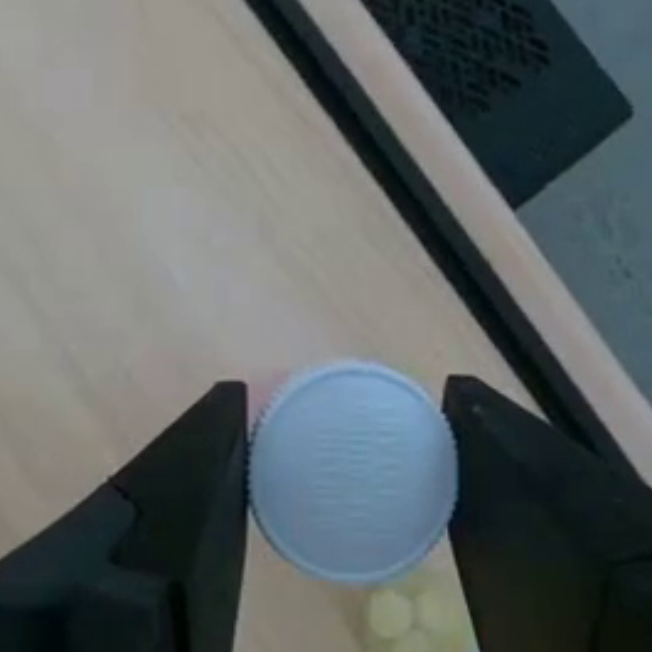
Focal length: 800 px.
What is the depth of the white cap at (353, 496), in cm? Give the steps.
True size: about 2.5 cm
Endpoints: (353, 362), (353, 581)
Apparent size = 581 - 362 = 219 px
Distance from the camera = focal length * true size / apparent size = 800 * 2.5 / 219 = 9.1 cm
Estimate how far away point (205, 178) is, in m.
0.193
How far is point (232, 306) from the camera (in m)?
0.191
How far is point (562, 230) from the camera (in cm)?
115.6
